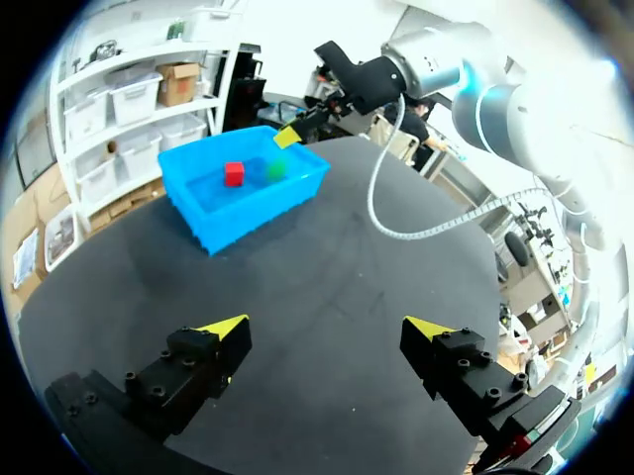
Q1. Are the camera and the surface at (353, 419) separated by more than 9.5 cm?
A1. Yep.

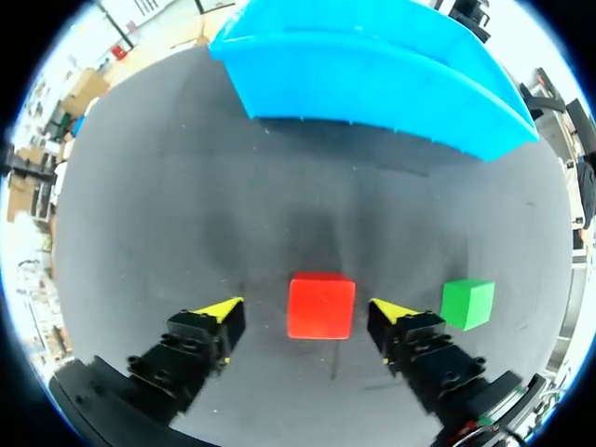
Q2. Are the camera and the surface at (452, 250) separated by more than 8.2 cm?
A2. Yep.

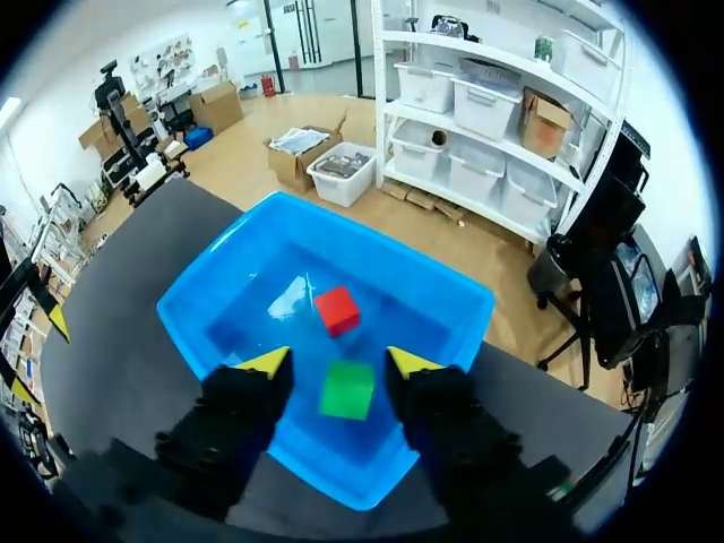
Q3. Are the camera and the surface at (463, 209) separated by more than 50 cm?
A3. Yep.

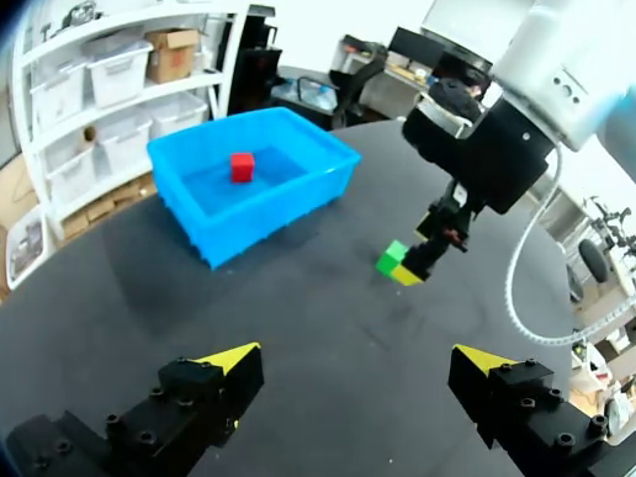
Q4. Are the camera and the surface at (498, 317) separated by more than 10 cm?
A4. Yep.

